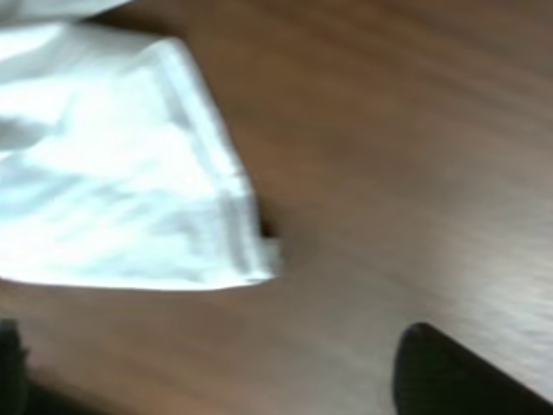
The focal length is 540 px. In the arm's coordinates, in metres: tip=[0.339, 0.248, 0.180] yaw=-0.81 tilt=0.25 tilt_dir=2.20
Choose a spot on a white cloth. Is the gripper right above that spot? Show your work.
White cloth: pixel (9, 130)
Where the gripper would land: (305, 78)
Gap right in the picture ≈ -0.168 m
Gap up in the picture ≈ -0.042 m
Picture right, in the arm's axes = (cos(yaw), sin(yaw)) = (cos(-0.81), sin(-0.81)) = (0.689, -0.724)
Picture up, in the arm's axes = (-sin(yaw), cos(yaw)) = (0.724, 0.689)
Move = gap right × picture right + gap up × picture up = -0.168 × (0.689, -0.724) + (-0.042) × (0.724, 0.689) = (-0.146, 0.093) m
Target = tip + move = (0.339, 0.248) + (-0.146, 0.093) = (0.193, 0.341) m
Length of the move = √((-0.146)² + 0.093²) = 0.173 m
Lined up (within 0.02 m)? 0.173 ≥ 0.02, so no
